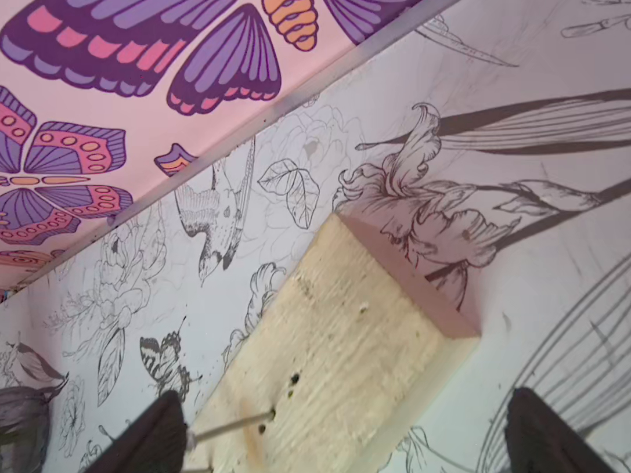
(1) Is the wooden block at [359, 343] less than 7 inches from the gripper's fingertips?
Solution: yes
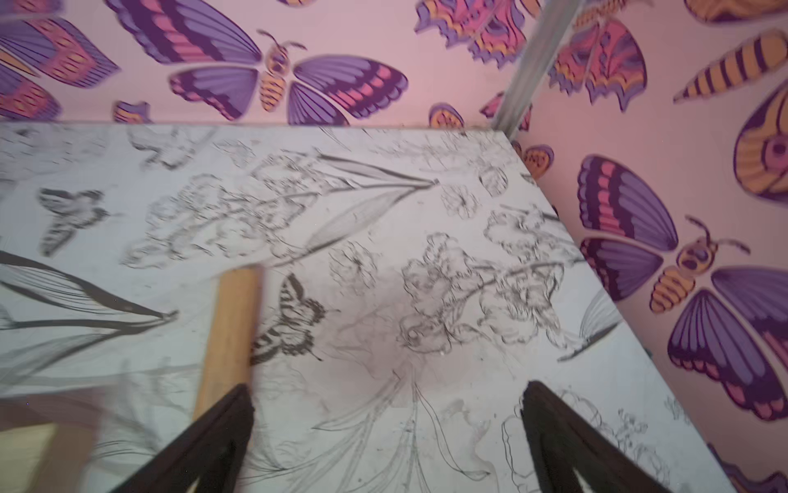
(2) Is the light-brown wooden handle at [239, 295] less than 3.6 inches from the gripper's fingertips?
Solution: no
